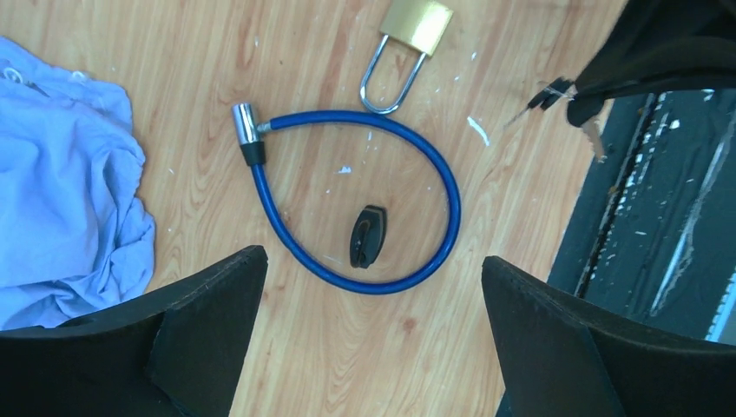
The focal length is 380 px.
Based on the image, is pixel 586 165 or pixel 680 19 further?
pixel 586 165

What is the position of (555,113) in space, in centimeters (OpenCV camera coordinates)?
(17.3, -9.4, 35.5)

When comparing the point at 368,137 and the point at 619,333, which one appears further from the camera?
the point at 368,137

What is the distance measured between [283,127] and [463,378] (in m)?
0.318

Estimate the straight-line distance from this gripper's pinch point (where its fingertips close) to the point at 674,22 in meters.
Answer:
0.185

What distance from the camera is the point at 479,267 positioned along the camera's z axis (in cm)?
37.8

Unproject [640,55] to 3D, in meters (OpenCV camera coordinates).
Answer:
(0.138, -0.082, 0.193)

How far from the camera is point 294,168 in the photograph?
1.275 feet

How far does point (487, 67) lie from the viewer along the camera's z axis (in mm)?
358

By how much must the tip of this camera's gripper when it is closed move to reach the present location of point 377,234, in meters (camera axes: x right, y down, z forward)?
(0.004, 0.001, 0.189)

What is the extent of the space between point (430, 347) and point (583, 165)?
0.236 meters

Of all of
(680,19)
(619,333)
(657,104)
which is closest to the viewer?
(619,333)

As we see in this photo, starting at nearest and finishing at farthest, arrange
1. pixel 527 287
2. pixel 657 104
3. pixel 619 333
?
1. pixel 619 333
2. pixel 527 287
3. pixel 657 104

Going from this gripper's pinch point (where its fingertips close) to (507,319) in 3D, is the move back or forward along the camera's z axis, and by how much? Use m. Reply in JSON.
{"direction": "back", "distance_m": 0.030}

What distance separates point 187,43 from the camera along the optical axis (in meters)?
0.388

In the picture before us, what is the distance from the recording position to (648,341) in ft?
0.226

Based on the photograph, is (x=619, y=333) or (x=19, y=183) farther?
(x=19, y=183)

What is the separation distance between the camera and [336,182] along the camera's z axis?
38.5cm

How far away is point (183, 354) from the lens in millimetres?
88

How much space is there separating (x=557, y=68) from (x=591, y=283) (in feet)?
0.692

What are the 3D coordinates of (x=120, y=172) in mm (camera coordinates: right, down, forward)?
(-268, -42, 391)

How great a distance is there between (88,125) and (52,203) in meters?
0.082

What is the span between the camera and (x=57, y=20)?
0.401 metres

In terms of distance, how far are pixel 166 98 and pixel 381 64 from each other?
23.2 centimetres

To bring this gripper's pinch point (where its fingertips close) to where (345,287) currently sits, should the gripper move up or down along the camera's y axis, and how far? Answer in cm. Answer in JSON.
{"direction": "down", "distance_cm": 5.9}

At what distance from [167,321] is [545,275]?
36.3 centimetres

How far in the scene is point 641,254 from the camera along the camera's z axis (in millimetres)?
358
